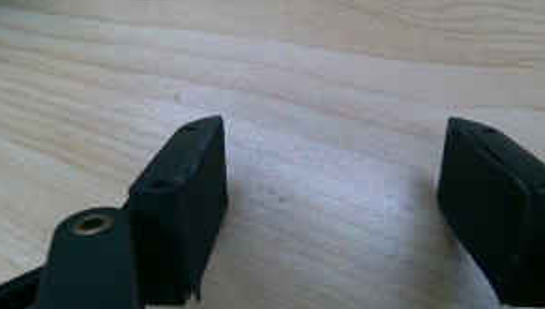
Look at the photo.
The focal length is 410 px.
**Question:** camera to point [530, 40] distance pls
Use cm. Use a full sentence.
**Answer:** The camera is separated from point [530, 40] by 12.7 centimetres.

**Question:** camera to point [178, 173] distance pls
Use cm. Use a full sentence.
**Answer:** The camera is separated from point [178, 173] by 6.7 centimetres.

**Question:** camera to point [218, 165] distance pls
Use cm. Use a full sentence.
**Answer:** The camera is separated from point [218, 165] by 8.7 centimetres.

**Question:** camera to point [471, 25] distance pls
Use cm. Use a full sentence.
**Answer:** The camera is separated from point [471, 25] by 13.1 centimetres.

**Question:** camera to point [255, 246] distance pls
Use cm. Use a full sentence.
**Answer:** The camera is separated from point [255, 246] by 10.2 centimetres.

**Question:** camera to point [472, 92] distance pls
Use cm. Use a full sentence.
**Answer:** The camera is separated from point [472, 92] by 11.9 centimetres.

